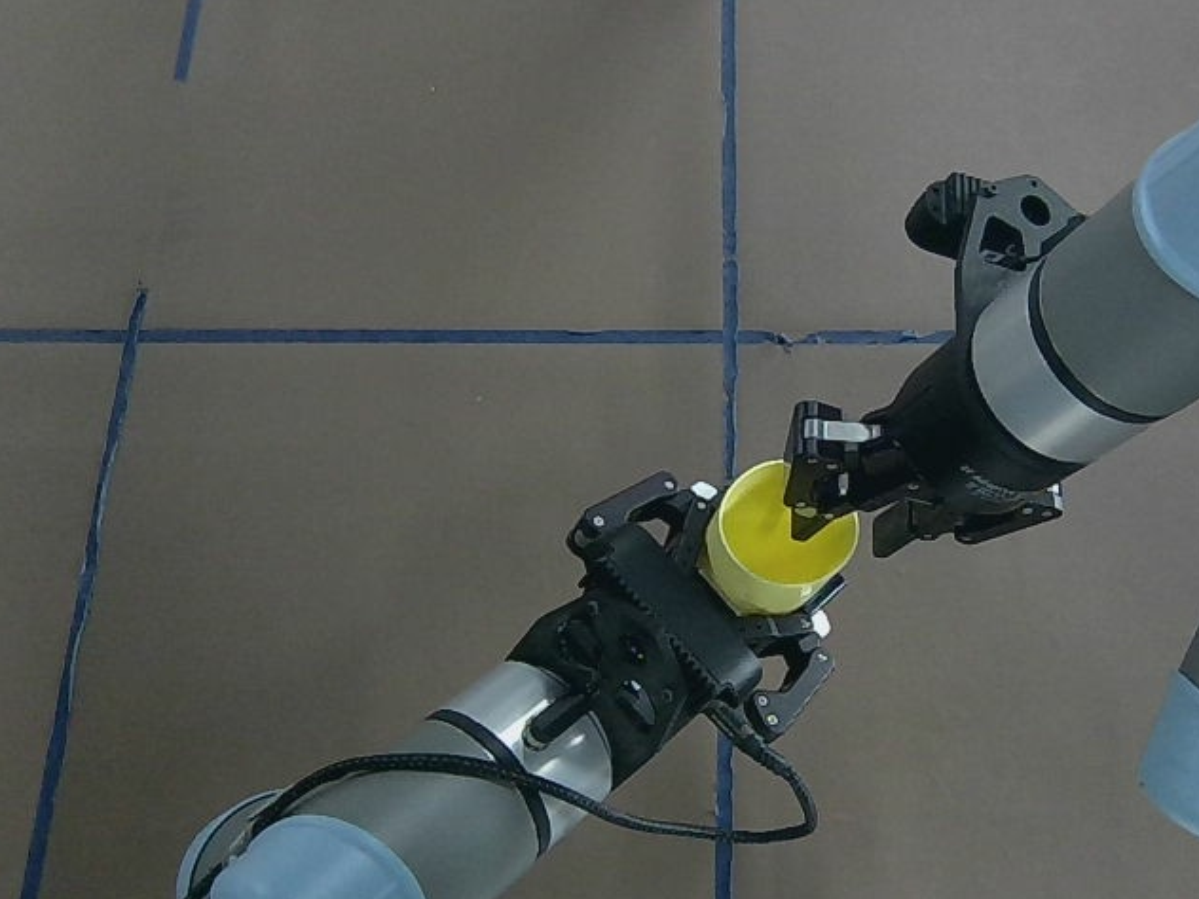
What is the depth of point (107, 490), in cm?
85.5
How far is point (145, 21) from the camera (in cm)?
98.5
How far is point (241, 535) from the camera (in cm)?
84.8
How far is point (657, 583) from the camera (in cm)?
52.9
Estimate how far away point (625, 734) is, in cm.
55.7
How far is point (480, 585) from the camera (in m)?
0.832
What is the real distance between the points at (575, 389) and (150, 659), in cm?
31.3
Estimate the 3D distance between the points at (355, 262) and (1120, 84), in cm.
56.5
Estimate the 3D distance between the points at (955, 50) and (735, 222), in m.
0.219
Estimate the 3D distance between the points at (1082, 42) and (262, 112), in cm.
60.2
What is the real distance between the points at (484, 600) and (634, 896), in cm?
20.3
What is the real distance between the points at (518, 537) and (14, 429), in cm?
33.9
